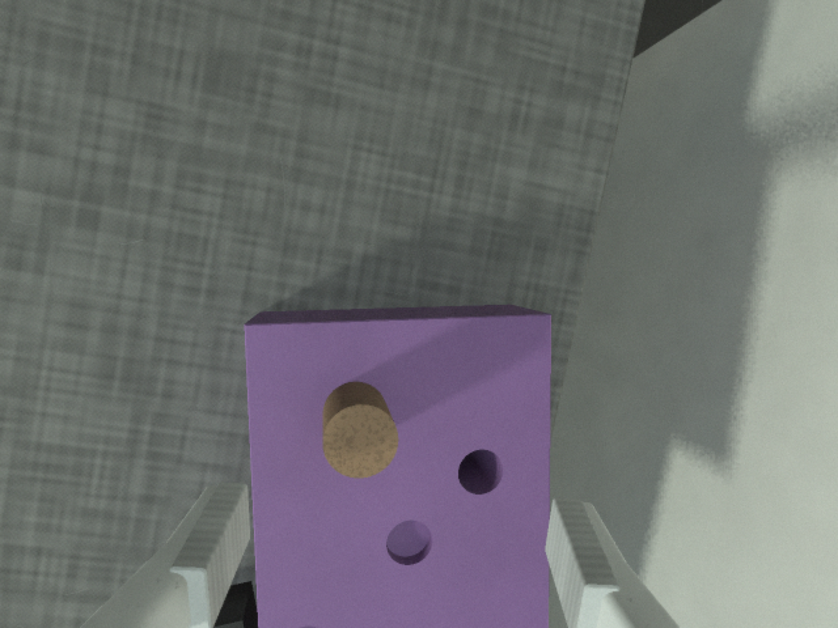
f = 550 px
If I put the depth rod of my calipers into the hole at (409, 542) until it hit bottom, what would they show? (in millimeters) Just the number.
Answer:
7
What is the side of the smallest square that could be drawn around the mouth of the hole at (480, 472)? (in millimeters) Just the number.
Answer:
19
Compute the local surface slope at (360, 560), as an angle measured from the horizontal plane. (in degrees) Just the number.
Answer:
0
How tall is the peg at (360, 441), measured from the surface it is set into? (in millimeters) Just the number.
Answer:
35
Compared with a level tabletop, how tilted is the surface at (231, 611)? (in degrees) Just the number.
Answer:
90
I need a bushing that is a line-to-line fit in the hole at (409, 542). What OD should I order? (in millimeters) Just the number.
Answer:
19
